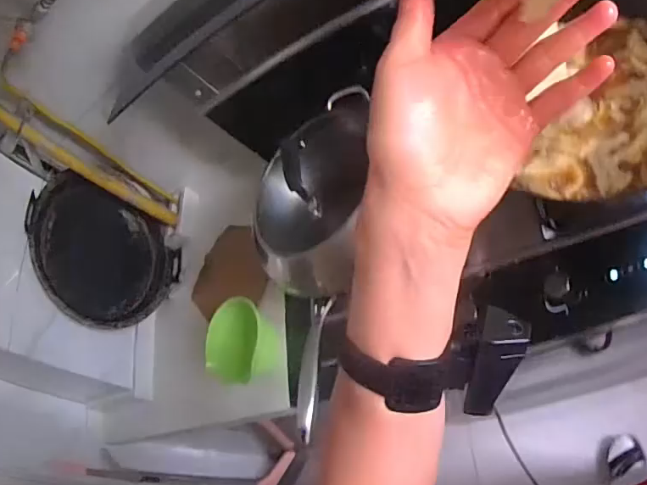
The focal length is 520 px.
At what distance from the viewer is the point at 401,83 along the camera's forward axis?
0.782ft

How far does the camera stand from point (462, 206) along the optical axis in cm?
24.4

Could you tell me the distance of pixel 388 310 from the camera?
26.7 centimetres

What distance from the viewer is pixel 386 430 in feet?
0.954

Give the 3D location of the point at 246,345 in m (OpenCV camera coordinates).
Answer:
(-0.141, 0.173, 0.903)

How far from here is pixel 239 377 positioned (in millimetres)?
892

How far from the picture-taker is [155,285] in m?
1.245

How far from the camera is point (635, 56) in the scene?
0.614 m

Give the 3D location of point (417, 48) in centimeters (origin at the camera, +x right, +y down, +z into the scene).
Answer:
(4.1, -9.5, 24.3)

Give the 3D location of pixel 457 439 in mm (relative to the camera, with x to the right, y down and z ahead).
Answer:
(365, 579, 1428)

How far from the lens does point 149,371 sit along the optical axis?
117.9cm

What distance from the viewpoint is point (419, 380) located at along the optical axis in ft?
0.914
